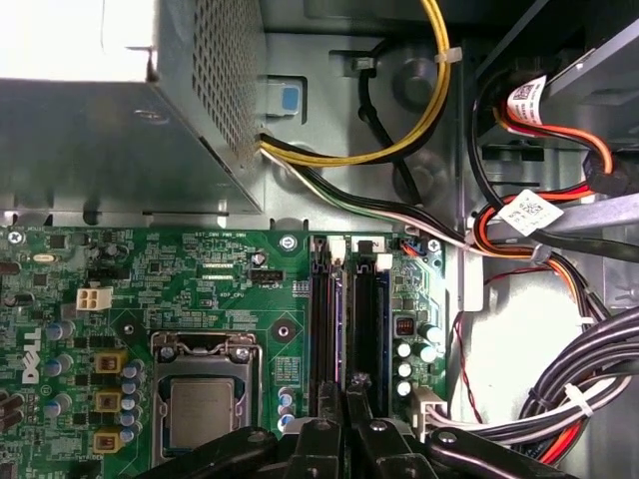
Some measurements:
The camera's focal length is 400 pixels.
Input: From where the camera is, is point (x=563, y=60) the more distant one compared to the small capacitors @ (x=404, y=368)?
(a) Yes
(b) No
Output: b
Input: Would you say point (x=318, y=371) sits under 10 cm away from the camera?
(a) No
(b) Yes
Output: a
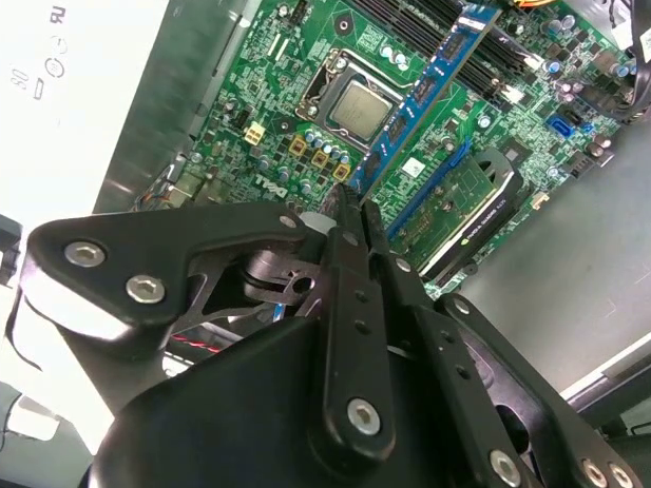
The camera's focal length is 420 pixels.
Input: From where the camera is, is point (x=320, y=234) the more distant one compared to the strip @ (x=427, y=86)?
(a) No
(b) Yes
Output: a
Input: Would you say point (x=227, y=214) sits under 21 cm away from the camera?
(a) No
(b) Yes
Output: b
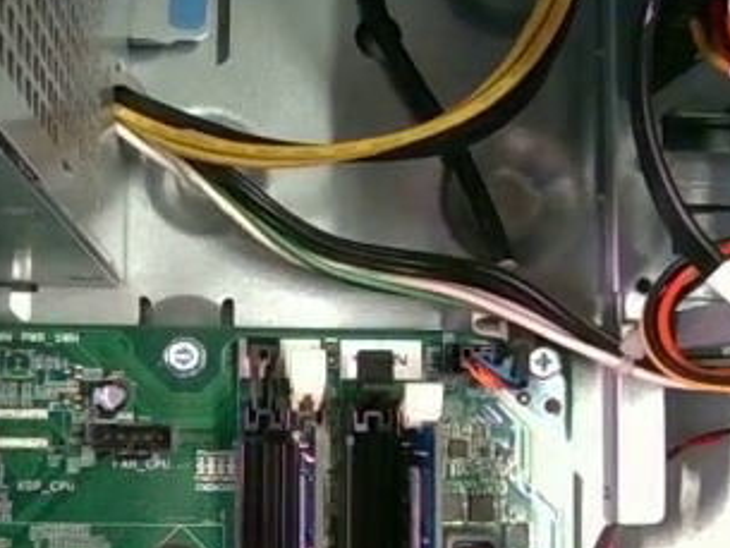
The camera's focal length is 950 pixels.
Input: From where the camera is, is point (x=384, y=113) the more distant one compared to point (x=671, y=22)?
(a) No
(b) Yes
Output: b
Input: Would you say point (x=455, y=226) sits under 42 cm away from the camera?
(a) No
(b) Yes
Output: b
